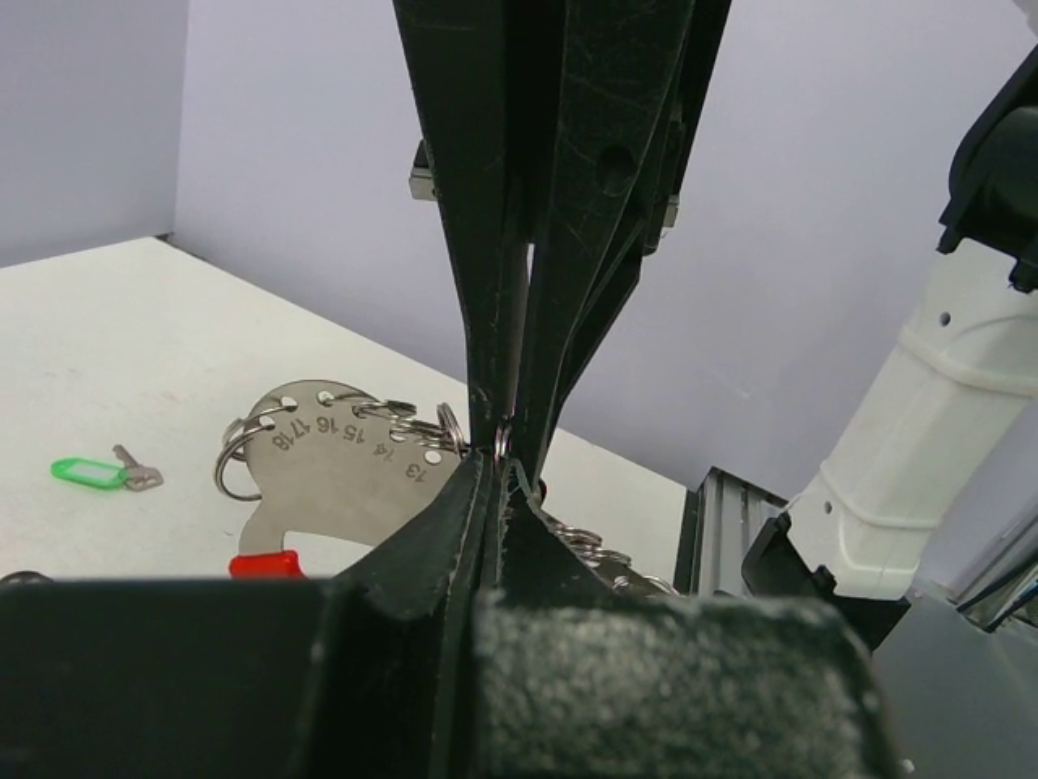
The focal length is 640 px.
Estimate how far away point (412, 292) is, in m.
0.75
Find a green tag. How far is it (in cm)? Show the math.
Pixel: (73, 469)
Edges: (52, 465), (124, 480)
Apparent span = √((124 - 52)² + (480 - 465)²) = 74 px
Real span ≈ 4.8 cm
Depth = focal length · real span / apparent span = 640 · 4.8 / 74 = 41.5 cm
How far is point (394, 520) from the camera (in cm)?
15.2
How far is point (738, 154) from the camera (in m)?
0.59
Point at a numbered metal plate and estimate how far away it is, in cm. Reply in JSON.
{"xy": [333, 471], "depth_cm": 15.3}
